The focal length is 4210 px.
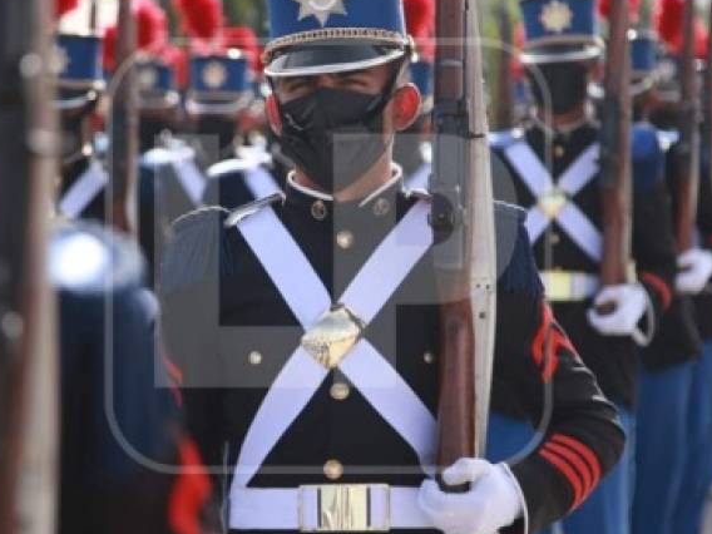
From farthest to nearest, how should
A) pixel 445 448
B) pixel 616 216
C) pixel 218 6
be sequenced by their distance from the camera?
pixel 218 6 > pixel 616 216 > pixel 445 448

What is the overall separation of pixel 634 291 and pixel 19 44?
360 inches

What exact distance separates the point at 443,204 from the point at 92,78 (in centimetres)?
864

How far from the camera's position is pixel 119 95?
14.7 metres

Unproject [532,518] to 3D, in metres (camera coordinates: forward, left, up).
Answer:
(7.02, -0.29, -0.42)

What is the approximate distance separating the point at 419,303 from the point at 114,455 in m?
3.26

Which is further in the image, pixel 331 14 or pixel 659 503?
pixel 659 503

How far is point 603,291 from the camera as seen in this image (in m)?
12.8

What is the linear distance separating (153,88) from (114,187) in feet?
37.7

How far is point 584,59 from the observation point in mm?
14177

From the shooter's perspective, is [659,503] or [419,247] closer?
[419,247]

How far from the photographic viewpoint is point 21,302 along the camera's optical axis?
3.55 meters

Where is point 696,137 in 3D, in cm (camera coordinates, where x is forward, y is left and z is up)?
(1636, -132, 50)

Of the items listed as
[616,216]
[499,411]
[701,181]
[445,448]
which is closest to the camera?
[445,448]

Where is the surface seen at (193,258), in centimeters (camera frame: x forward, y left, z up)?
(744, 29, 1)

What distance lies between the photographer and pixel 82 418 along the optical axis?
3985 mm

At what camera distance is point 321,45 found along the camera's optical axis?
761cm

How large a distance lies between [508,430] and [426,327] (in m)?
1.51

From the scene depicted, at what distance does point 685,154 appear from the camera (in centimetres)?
1626

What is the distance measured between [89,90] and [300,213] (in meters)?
8.00

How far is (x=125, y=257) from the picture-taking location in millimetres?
4123

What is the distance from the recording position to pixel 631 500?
1416 centimetres

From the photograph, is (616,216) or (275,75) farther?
(616,216)
